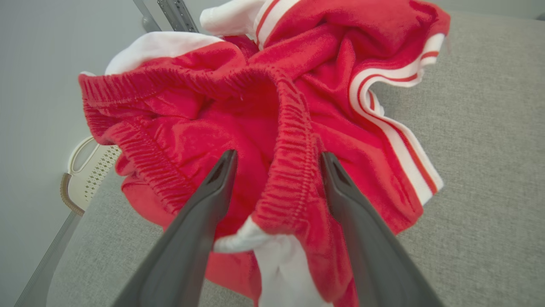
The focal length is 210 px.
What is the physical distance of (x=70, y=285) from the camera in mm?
156

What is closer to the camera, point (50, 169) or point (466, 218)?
point (466, 218)

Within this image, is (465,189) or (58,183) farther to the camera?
(58,183)

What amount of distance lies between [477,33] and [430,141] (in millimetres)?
129

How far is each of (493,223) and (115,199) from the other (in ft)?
0.89

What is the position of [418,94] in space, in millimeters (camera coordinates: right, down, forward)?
(112, -41, 155)

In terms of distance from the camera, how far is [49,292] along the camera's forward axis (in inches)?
6.27

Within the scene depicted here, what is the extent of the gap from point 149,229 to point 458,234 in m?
0.21

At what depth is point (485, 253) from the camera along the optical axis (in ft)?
0.35

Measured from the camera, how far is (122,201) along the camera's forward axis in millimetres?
173

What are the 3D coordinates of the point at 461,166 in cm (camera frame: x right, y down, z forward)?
(12.1, 1.2, 12.7)

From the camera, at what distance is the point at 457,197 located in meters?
0.12

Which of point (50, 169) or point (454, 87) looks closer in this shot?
point (454, 87)

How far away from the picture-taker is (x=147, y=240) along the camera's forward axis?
15.3 centimetres

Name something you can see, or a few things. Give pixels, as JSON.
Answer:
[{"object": "garment", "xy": [323, 55]}]

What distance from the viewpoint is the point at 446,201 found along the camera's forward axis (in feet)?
0.40

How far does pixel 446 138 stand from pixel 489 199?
4.4 centimetres

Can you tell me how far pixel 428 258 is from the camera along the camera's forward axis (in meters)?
0.11
